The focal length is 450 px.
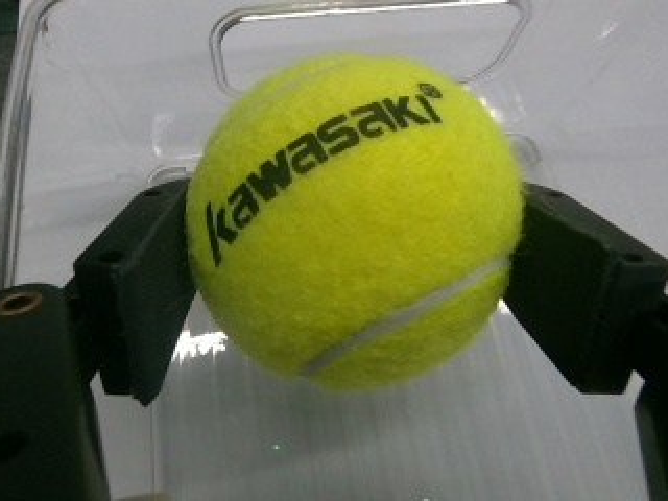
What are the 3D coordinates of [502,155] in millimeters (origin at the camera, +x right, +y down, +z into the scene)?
(26, -15, 70)

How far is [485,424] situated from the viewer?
138 mm

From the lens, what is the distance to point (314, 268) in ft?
0.200

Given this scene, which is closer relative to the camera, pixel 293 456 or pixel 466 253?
pixel 466 253

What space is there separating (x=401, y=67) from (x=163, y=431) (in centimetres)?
11.4

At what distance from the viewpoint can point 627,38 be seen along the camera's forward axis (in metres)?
0.210

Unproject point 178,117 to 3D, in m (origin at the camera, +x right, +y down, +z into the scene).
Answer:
(-0.059, -0.050, 0.170)

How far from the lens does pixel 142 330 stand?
7.4cm

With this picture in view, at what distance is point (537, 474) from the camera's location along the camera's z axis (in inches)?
5.29

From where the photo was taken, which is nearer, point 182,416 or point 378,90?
point 378,90

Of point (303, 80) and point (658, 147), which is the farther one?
point (658, 147)

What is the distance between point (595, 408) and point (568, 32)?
0.536 ft

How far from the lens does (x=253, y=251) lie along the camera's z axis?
0.208 feet

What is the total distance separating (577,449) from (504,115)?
0.123 m

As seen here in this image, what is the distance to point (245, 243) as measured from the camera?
6.4cm

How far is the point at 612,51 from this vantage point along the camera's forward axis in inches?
8.10
